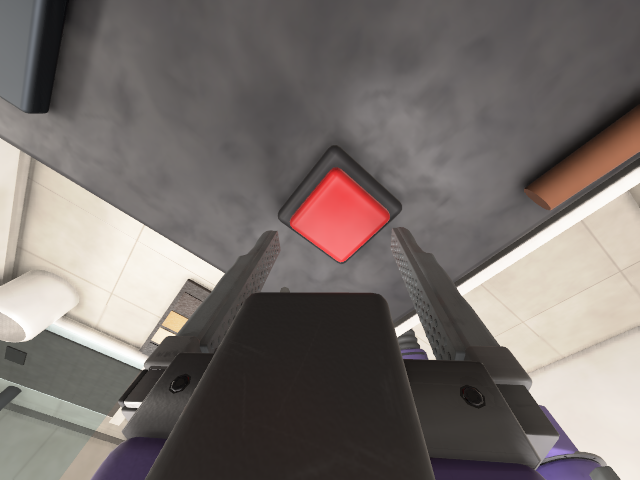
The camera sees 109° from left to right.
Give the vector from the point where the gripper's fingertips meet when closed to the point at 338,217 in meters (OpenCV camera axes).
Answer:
(0.003, -0.015, -0.008)

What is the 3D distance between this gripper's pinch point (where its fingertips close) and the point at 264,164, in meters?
0.076

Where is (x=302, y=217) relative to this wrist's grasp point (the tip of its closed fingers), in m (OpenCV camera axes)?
(-0.022, -0.015, -0.007)

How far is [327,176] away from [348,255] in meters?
0.061

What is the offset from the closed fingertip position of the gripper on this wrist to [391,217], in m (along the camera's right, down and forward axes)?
(0.044, -0.017, 0.005)

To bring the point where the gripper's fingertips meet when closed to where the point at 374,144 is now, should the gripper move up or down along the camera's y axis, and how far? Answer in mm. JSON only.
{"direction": "up", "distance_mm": 67}

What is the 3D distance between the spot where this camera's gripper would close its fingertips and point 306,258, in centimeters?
5.2

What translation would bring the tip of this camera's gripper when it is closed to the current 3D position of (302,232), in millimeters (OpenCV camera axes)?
(-23, -5, -1)

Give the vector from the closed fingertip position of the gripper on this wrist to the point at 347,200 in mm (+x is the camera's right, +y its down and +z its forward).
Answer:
(8, -26, -15)

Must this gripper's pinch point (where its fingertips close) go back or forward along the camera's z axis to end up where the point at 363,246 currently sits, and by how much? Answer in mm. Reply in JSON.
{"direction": "forward", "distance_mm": 21}

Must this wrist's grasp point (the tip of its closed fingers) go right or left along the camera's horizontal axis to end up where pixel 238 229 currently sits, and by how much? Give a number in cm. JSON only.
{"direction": "left", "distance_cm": 8.1}

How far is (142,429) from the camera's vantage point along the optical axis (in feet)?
0.157

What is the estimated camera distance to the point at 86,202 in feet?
4.076

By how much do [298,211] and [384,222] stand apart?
0.061 m

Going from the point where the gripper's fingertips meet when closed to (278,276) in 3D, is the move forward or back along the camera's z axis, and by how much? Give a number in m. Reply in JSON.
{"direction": "forward", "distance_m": 0.055}

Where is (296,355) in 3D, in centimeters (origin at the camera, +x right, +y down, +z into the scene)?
(-0.4, 1.8, 3.6)

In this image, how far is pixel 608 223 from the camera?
115.7 centimetres

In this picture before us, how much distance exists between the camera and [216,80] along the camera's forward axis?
0.486ft

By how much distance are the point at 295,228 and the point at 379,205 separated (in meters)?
0.061

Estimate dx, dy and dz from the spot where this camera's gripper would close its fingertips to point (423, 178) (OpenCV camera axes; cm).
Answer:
(6.7, -4.5, 0.3)
